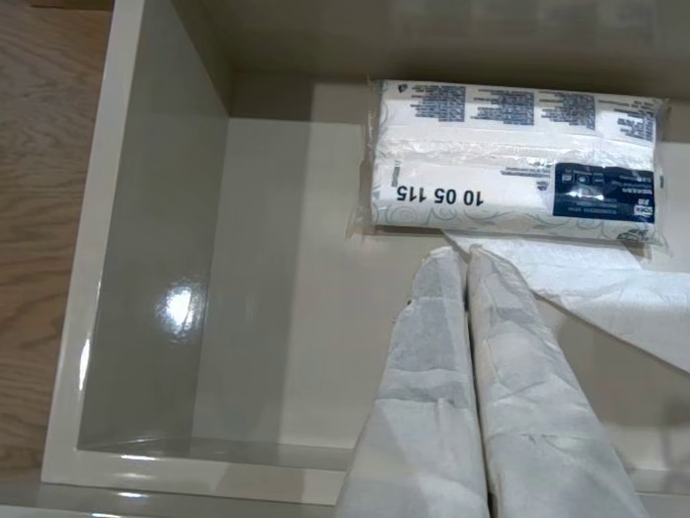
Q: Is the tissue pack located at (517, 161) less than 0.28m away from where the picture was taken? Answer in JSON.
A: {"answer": false}
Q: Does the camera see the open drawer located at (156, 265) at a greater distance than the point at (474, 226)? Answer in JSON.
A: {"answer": false}
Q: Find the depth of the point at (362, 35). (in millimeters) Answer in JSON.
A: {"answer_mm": 435}
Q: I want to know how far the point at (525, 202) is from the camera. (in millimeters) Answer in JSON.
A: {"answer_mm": 426}
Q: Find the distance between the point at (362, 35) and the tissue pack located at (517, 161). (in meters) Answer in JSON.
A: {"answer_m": 0.13}
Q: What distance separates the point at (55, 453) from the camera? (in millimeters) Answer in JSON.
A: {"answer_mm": 307}
